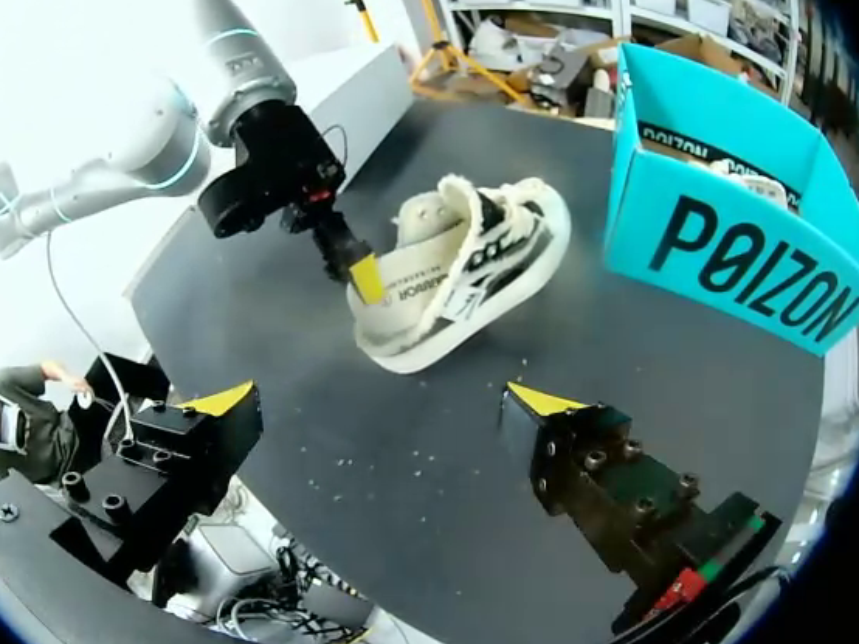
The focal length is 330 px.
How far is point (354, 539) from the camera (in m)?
0.229
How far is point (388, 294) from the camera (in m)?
0.279
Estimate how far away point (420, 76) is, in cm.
203.4
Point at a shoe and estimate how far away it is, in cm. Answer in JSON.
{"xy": [476, 252], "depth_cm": 24.4}
